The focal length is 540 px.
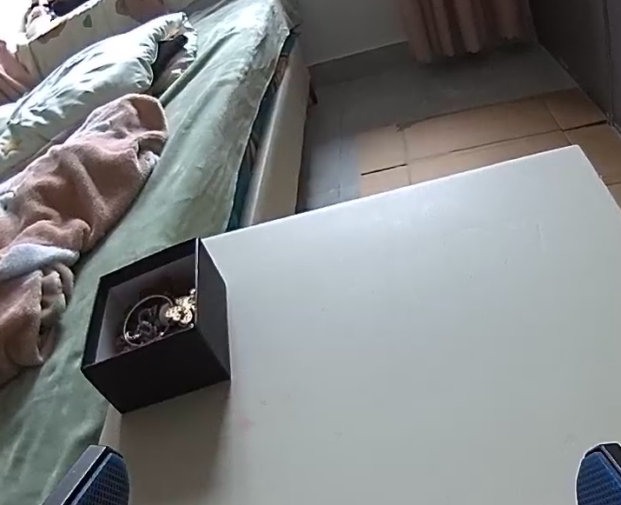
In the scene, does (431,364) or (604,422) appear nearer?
(604,422)

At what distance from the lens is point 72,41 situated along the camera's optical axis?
1.858 meters

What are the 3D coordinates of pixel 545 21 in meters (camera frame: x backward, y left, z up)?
(-1.535, -0.758, 0.783)

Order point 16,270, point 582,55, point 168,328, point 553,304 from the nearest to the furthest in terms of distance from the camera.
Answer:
point 553,304 < point 168,328 < point 16,270 < point 582,55

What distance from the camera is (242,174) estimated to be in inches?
38.21

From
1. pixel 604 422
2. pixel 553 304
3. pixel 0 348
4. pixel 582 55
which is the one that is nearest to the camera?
pixel 604 422

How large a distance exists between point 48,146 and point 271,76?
60.5cm

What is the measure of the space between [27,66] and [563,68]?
203.3 cm

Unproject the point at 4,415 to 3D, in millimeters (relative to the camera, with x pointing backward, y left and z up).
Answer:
(-466, 317, -158)

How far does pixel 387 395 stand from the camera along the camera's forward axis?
1.111 ft

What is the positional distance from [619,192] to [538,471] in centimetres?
97.1

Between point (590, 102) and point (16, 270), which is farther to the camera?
point (590, 102)

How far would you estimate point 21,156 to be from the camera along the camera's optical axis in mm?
999

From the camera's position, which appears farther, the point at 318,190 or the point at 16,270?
the point at 318,190

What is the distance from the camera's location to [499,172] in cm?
47.4

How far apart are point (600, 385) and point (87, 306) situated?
0.497m

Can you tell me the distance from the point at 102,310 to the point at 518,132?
1200 millimetres

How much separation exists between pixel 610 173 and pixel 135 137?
0.989 m

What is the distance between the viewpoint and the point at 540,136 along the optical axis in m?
1.276

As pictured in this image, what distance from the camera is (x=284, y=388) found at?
37.4cm

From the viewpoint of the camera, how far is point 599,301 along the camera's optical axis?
0.326m

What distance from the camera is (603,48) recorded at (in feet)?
3.671

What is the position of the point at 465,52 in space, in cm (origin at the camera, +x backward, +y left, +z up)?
(-170.6, -51.9, 69.8)
